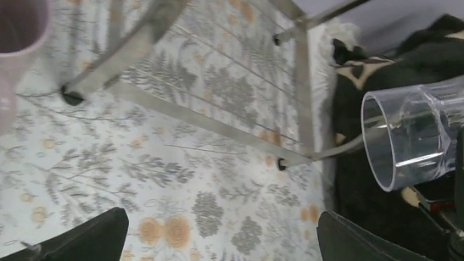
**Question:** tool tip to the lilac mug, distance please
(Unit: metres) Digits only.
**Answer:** 0.278

